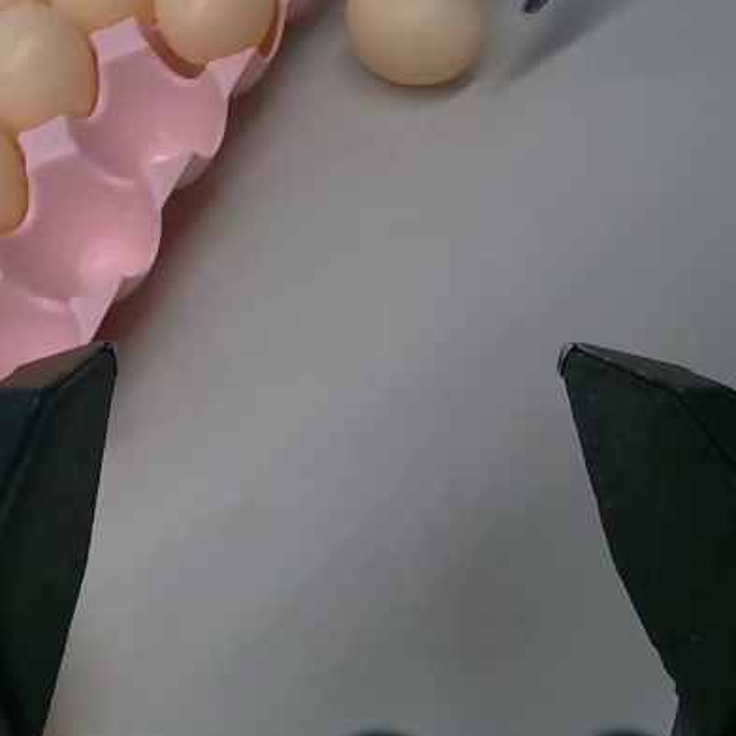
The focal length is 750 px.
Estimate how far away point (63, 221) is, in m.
0.23
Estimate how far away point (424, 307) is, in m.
0.21
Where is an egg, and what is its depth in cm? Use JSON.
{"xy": [413, 17], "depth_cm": 23.0}
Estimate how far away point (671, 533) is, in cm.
7.6
